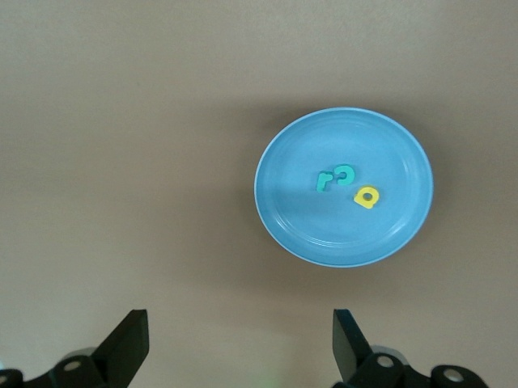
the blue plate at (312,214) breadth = 19.6 cm
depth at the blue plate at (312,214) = 39.2 cm
